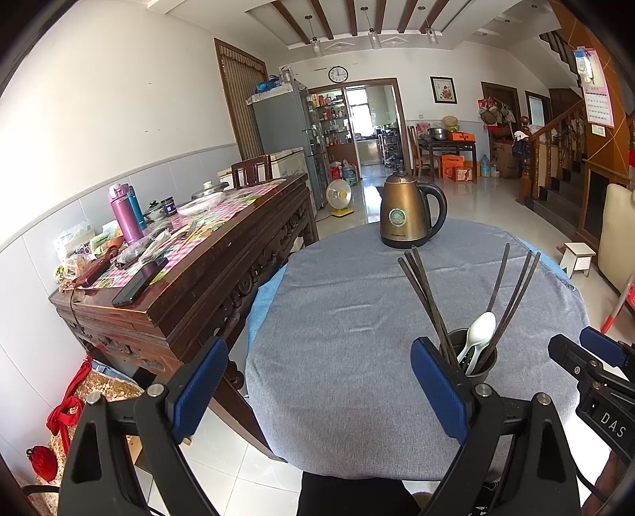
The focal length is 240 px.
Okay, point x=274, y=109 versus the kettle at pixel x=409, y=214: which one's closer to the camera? the kettle at pixel x=409, y=214
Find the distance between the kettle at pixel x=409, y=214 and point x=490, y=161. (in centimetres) 490 cm
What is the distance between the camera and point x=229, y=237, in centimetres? 51 cm
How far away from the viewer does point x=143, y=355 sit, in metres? 0.41 m
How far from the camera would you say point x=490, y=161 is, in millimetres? 3636 mm
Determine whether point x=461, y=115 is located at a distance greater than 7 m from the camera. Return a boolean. false
